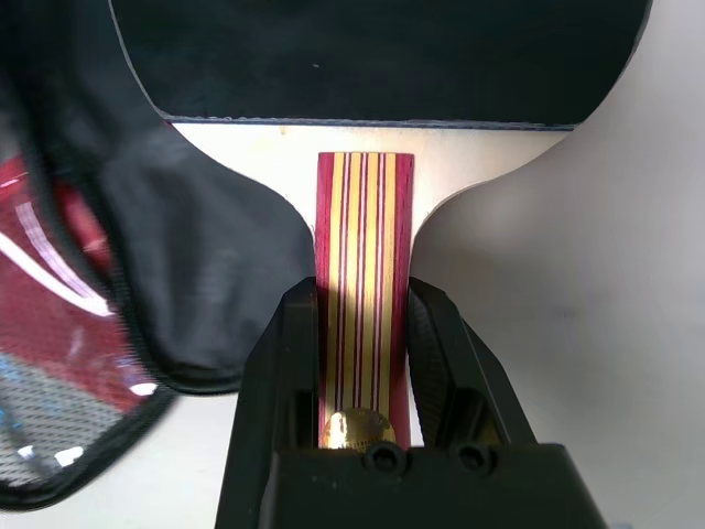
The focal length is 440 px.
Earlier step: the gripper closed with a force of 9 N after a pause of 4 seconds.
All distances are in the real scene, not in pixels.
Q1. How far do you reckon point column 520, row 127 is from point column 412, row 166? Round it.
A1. 3 cm

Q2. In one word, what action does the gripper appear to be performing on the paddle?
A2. Grasping

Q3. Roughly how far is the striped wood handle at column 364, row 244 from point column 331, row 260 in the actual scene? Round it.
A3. 1 cm

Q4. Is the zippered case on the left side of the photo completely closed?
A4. No, the zippered case on the left appears to be open.

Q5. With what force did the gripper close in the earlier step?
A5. A force of 9 N

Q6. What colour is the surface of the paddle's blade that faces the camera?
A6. The surface of the blade is black.

